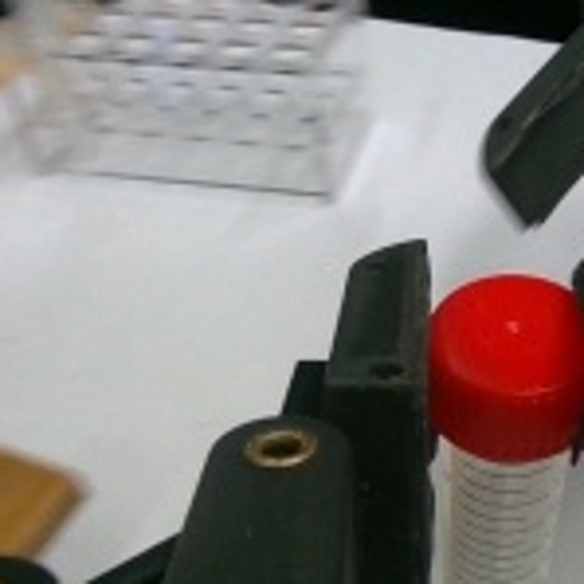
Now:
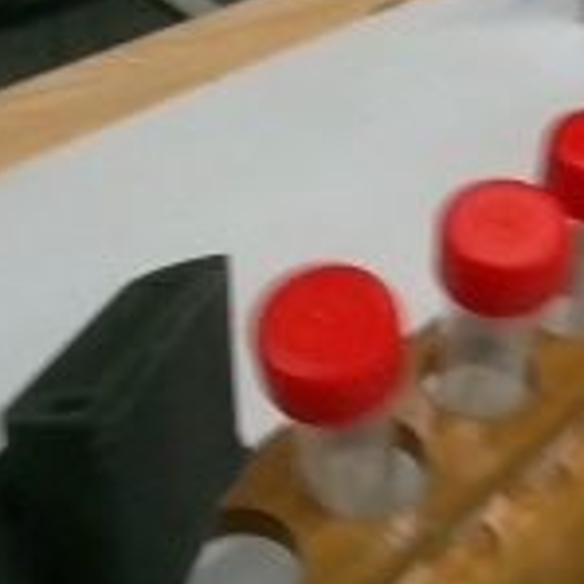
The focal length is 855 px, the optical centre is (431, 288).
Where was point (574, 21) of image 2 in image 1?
[33, 177]
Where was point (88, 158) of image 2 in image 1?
out of view
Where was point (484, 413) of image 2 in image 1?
out of view
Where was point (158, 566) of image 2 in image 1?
on the gripper
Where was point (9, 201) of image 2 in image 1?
out of view
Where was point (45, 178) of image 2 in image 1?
out of view
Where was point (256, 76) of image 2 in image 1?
out of view
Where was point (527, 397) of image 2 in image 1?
out of view
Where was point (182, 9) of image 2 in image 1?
out of view
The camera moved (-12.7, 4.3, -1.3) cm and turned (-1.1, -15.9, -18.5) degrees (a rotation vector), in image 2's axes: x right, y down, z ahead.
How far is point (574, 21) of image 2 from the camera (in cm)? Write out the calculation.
In image 1: (33, 177)
Lens distortion: small
Without the rotation = (33, 177) rotated by (1.1, 15.9, 18.5) degrees = (343, 94)
Parallax in x = 343 - 574 = -231 px
Pixels from centre = 343 - 431 = -88 px
Depth = (focal length * move right - pixels from centre * move ahead) / parallax = (855 * (-12.7) - (-88) * (-1.3)) / (-231) = (-10858.5 - 114.4) / (-231) = -10972.9 / (-231) = 47.5 cm
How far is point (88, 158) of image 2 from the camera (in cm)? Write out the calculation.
In image 1: out of view, so can't triangulate
Depth by eye ≈ 36.1 cm
